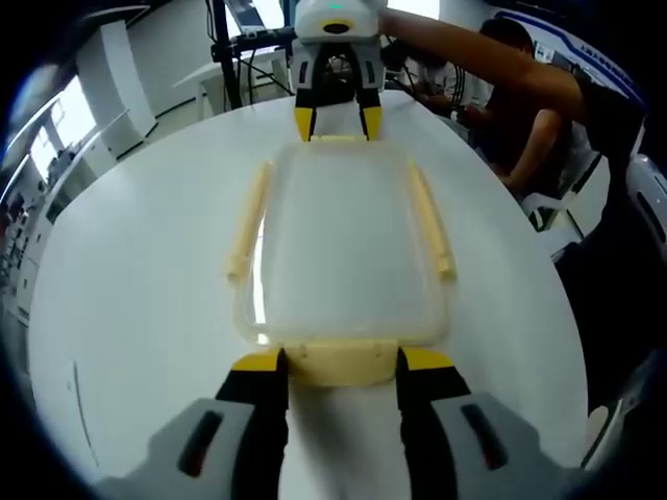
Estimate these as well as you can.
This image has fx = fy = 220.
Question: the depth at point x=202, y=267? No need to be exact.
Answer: 6 in

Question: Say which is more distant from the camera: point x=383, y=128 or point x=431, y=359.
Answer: point x=383, y=128

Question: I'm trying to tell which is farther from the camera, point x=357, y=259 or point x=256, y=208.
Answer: point x=256, y=208

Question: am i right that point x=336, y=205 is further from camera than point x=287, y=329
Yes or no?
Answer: yes

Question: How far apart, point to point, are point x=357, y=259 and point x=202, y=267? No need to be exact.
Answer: 5 in

